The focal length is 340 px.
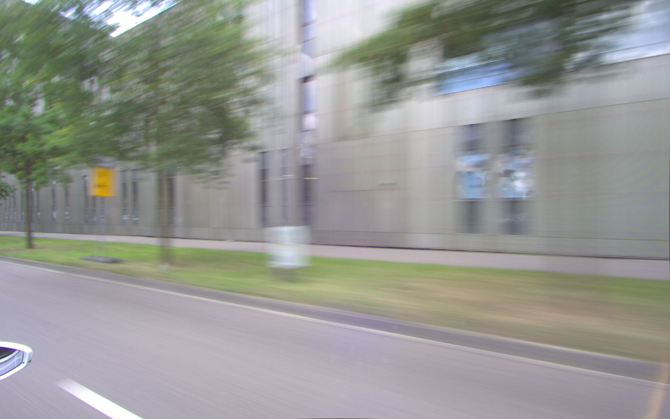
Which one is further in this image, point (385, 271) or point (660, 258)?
point (660, 258)

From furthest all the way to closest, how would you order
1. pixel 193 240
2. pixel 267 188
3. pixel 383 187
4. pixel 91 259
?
pixel 193 240, pixel 267 188, pixel 383 187, pixel 91 259

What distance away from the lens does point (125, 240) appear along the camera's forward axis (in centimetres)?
2004

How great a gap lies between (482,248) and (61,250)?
54.1 feet

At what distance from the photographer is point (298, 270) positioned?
354 inches

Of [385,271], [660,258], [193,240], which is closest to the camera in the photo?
[385,271]

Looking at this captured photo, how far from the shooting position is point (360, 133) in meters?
7.02

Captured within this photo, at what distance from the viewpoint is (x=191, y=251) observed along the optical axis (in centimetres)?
1334

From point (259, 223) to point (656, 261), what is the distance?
14930 mm

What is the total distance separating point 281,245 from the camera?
7383 mm

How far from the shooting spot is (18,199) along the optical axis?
115 ft

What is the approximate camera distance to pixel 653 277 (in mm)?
7486

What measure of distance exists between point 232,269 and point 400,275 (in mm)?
4671

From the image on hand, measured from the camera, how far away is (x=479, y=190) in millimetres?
11984

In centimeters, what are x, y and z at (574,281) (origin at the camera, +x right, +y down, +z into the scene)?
(330, 87, 473)

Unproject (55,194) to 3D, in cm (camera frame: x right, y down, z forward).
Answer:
(-2504, -185, 3062)

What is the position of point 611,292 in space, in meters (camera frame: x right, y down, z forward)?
(4.95, 1.33, 6.15)

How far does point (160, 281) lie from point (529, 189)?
10.9 metres

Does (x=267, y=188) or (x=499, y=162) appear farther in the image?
(x=267, y=188)

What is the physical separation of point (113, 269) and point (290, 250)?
519 centimetres

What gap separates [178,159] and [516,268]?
9039 millimetres

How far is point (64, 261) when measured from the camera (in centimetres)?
1065
